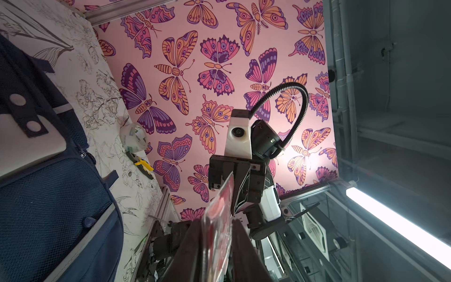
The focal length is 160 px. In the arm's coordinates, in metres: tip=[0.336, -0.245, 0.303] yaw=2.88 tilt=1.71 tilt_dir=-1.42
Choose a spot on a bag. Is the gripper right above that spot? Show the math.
Bag: at (61, 227)
Spot straight below the gripper: (215, 229)
Offset right in the picture ≈ -0.009 m
Offset up in the picture ≈ 0.101 m
Picture right, in the arm's axes = (cos(yaw), sin(yaw)) = (cos(2.88), sin(2.88)) = (-0.966, 0.259)
Picture up, in the arm's axes = (-sin(yaw), cos(yaw)) = (-0.259, -0.966)
Move = offset right × picture right + offset up × picture up = -0.009 × (-0.966, 0.259) + 0.101 × (-0.259, -0.966) = (-0.017, -0.100) m
Target = tip + move = (0.336, -0.245) + (-0.017, -0.100) = (0.319, -0.345) m
Distance to move = √((-0.017)² + (-0.100)²) = 0.101 m
Lined up (within 0.02 m)? 0.101 ≥ 0.02, so no
